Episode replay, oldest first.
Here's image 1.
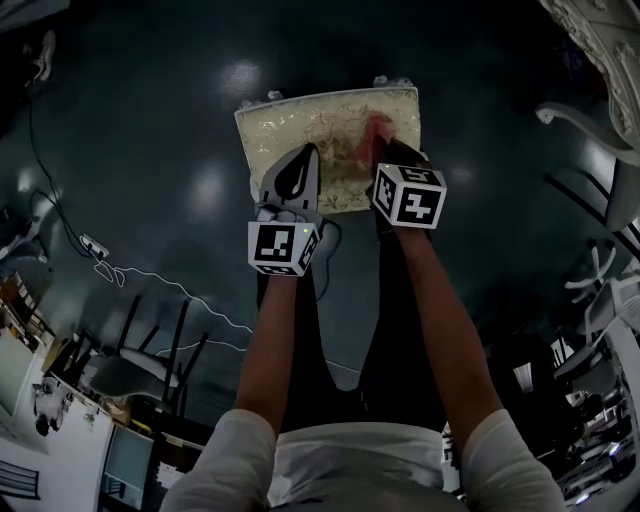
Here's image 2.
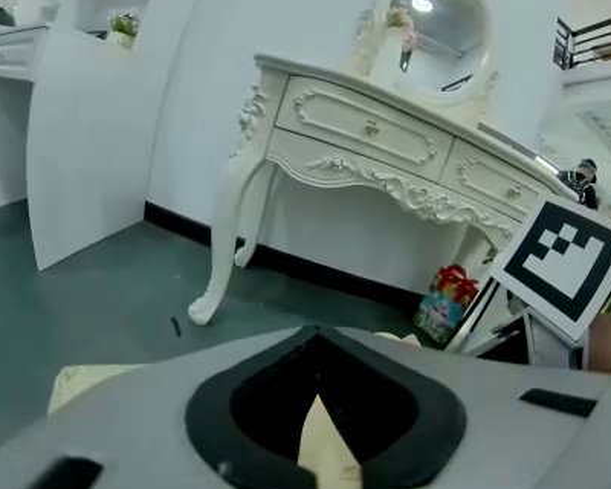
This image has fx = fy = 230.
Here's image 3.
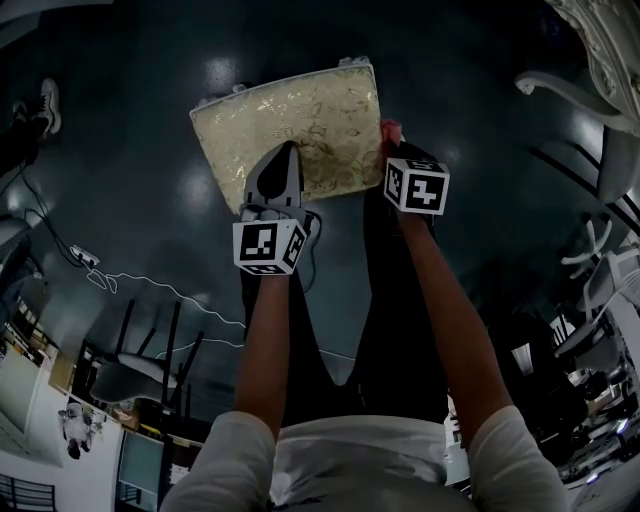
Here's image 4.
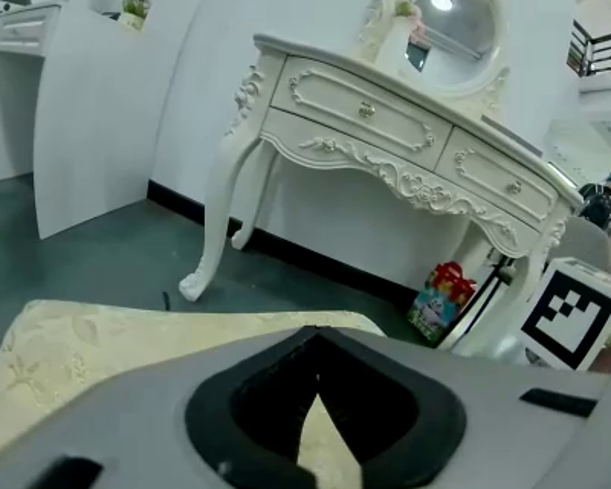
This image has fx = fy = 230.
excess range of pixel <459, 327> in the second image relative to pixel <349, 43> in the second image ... 177 mm
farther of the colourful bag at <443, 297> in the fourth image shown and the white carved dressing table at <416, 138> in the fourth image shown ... the colourful bag
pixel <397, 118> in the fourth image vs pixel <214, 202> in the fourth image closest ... pixel <397, 118> in the fourth image
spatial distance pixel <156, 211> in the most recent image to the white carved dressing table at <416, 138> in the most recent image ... 1139 mm
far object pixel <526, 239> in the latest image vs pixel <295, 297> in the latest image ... pixel <295, 297> in the latest image
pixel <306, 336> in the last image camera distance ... 101 mm
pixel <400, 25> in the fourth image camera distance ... 531 mm
